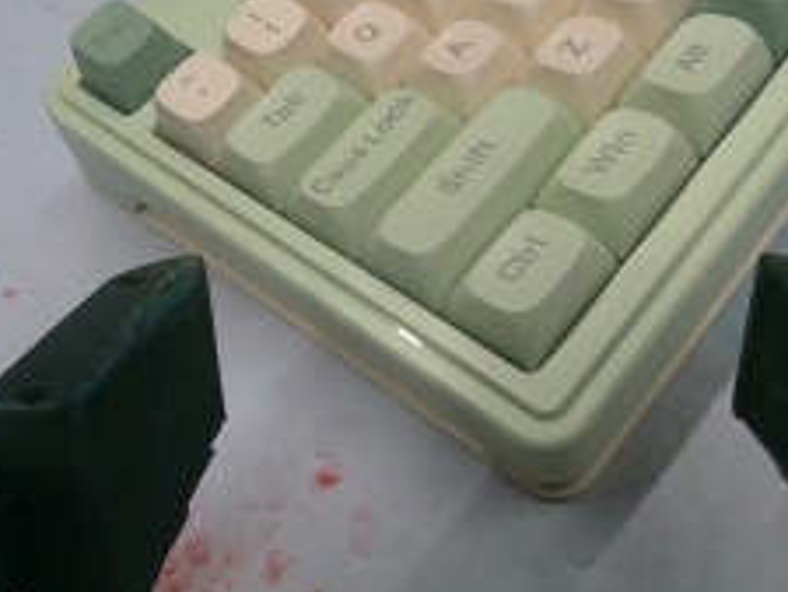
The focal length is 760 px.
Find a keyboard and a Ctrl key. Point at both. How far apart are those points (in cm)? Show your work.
Keyboard: at (481, 134), depth ≈ 12.7 cm
Ctrl key: at (537, 278), depth ≈ 11.3 cm
Offset across the image ≈ 2.7 cm
Depth offset = 12.7 − 11.3 = 1.4 cm
Straight-line distance = √(offset across the image² + depth offset²) = √(2.7² + 1.4²) = 3.0 cm
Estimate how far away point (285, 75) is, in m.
0.143
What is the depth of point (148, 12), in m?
0.169
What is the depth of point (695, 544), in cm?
11.8
